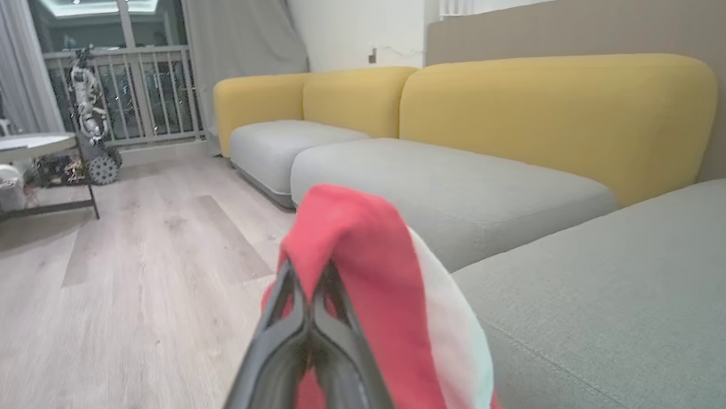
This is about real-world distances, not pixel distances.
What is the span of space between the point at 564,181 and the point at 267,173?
4.719ft

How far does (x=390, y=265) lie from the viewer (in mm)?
114

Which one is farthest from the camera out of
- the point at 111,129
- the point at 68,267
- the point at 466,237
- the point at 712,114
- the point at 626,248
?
the point at 111,129

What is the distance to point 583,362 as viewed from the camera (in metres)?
0.469

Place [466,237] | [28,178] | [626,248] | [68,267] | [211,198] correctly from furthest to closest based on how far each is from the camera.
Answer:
[28,178], [211,198], [68,267], [466,237], [626,248]

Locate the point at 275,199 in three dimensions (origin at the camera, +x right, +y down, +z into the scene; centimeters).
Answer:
(-51.5, -3.0, 222.2)

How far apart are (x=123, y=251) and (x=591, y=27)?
6.662 feet

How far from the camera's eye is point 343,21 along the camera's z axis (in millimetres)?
3000

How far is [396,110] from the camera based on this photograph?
2.133m

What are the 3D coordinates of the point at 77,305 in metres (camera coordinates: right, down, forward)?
(-0.962, 0.340, 1.188)

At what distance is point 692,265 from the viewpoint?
0.625 metres

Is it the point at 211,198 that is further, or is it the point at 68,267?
the point at 211,198

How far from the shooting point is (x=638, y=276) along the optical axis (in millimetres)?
606

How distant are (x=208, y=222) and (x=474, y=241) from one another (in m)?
1.450

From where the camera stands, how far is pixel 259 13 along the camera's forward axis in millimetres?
3480

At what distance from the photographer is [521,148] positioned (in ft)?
4.769

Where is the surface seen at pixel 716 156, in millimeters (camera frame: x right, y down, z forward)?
(1013, -137, 1194)

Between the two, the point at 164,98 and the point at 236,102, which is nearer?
the point at 236,102

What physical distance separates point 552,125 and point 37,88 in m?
3.541

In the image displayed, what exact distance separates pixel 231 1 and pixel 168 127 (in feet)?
4.232

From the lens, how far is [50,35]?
9.843ft

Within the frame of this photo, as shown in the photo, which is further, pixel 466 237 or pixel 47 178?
pixel 47 178

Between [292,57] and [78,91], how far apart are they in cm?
181.6
